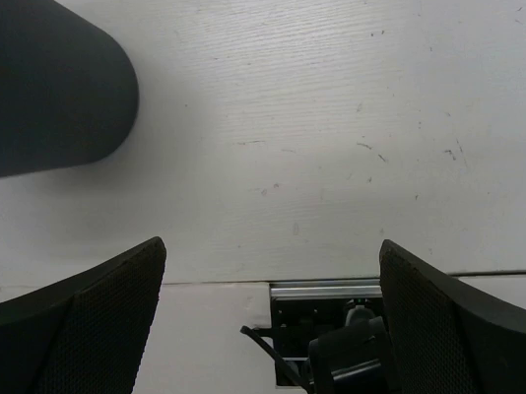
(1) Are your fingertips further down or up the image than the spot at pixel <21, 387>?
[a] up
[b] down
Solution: [a]
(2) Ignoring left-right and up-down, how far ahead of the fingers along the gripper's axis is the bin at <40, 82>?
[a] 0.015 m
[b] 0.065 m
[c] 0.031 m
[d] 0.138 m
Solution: [d]
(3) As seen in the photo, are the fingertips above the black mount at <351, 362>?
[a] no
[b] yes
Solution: [b]
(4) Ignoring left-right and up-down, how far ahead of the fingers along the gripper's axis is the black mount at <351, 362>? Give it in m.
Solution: 0.012 m
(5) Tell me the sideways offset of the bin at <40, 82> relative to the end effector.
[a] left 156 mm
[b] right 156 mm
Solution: [a]
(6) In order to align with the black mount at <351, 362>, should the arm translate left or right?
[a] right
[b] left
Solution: [a]
